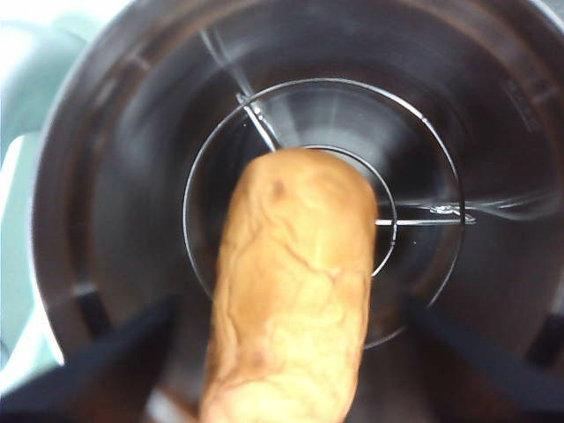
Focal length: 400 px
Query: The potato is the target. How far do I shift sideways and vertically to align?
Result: right: 0.1cm, up: 1.3cm
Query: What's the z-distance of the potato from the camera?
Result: 10.7cm
